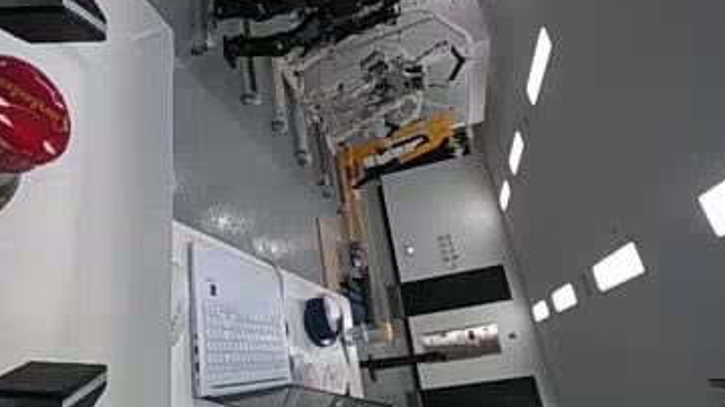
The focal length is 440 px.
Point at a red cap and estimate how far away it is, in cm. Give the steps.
Position in the image: (11, 113)
Edges: (11, 57), (11, 172)
Apparent size = 172 − 57 = 115 px
Actual size ≈ 3.9 cm
Distance from the camera = focal length × actual size / apparent size = 440 × 3.9 / 115 = 14.9 cm
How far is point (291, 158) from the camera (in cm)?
396.2
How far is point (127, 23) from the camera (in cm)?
37.2
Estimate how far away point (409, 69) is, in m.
3.632
